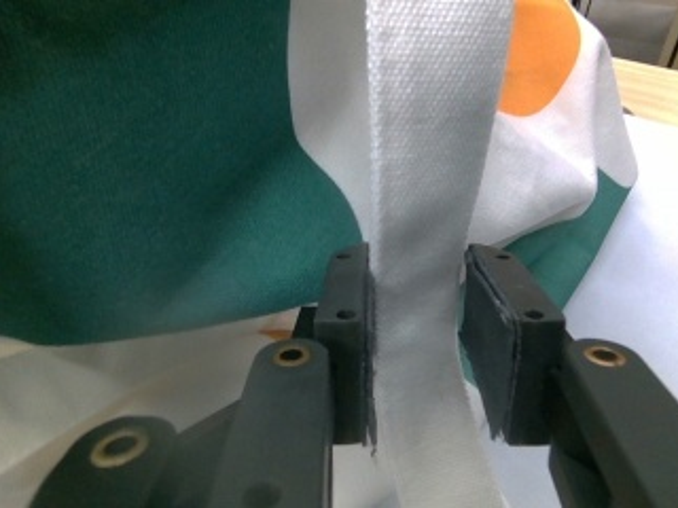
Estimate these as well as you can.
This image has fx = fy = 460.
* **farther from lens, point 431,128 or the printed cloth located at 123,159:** The printed cloth located at 123,159.
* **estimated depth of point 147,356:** 15cm.
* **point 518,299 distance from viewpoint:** 8cm.
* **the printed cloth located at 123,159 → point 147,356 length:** 7cm.
